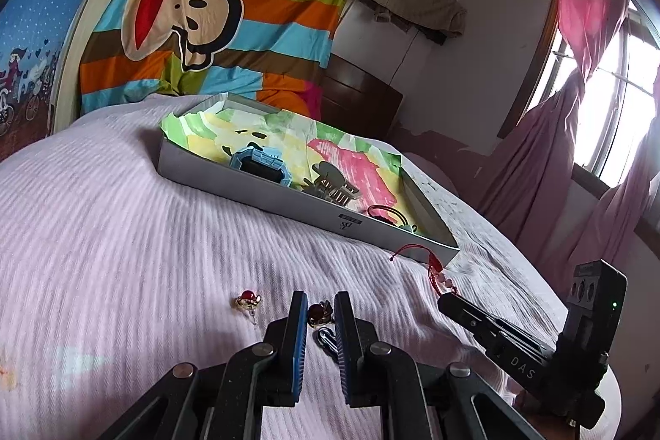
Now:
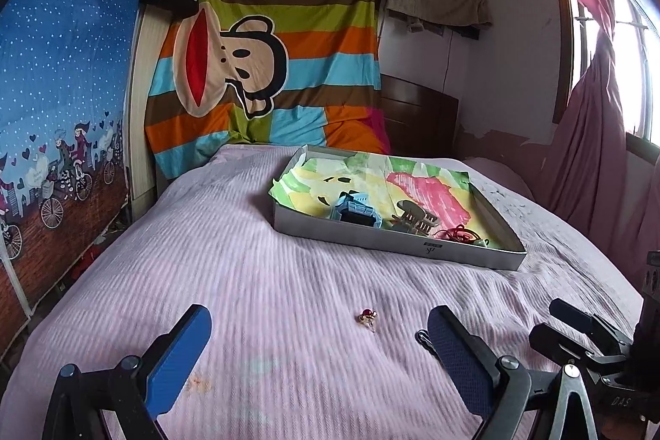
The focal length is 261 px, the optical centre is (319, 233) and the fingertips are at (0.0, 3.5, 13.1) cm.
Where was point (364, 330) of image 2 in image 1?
[241, 320]
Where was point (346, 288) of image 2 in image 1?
[224, 257]
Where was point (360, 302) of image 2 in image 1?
[241, 280]
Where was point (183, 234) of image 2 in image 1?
[42, 159]
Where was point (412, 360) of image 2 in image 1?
[305, 370]
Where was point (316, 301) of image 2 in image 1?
[176, 270]
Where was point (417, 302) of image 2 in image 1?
[321, 289]
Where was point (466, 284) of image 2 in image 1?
[387, 273]
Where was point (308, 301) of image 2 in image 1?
[166, 268]
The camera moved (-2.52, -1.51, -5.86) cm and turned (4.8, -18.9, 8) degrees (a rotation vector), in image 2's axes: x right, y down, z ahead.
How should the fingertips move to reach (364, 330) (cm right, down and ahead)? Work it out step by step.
Same point in image 1: (241, 320)
Lens distortion: too large to triangulate
Estimated depth ≈ 18.4 cm
Right of the camera ≈ 3.3 cm
Down from the camera ≈ 7.3 cm
From the fingertips = (right, down, depth) − fingertips = (3.3, 7.3, 18.4) − (0.0, 3.5, 13.1) = (3.3, 3.8, 5.3) cm
If I closed now, would that point be between the fingertips? no
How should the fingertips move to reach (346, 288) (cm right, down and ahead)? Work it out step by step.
Same point in image 1: (224, 257)
Lens distortion: too large to triangulate
Estimated depth ≈ 21.5 cm
Right of the camera = (x − centre x) × depth / focal length = (346 − 319) × 21.5 / 261 = 2.2 cm
Down from the camera = (y − centre y) × depth / focal length = (288 − 233) × 21.5 / 261 = 4.5 cm
From the fingertips = (right, down, depth) − fingertips = (2.2, 4.5, 21.5) − (0.0, 3.5, 13.1) = (2.2, 1.0, 8.4) cm
If I closed now, would that point be between the fingertips? no
